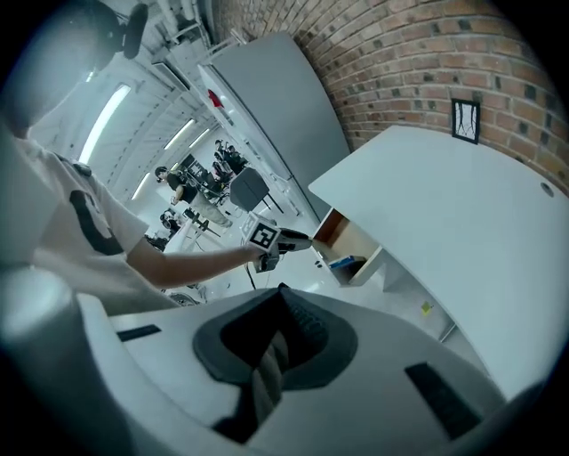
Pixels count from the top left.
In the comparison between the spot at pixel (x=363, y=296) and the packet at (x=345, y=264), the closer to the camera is the packet at (x=345, y=264).
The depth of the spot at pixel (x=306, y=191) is 969 mm.
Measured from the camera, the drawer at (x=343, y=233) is 637 mm away.
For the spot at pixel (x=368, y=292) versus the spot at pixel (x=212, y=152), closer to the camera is the spot at pixel (x=368, y=292).
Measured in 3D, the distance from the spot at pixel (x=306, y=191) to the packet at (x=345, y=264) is 657 mm.
